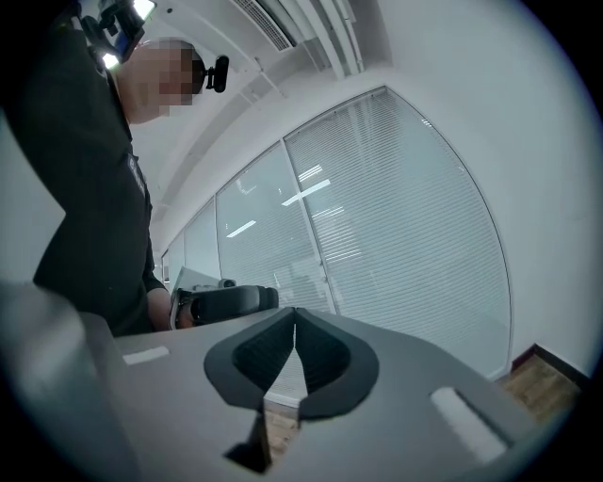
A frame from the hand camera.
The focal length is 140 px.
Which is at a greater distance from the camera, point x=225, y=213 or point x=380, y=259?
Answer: point x=225, y=213
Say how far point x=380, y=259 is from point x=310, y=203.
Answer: 59.1 centimeters
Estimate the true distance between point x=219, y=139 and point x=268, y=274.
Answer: 205.7 centimeters
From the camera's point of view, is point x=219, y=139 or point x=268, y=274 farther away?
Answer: point x=219, y=139
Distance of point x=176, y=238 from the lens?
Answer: 225.2 centimeters
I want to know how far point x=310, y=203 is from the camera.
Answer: 100.3 centimeters
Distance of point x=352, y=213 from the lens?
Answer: 85.4 centimeters
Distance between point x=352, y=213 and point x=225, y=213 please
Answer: 133.9 centimeters
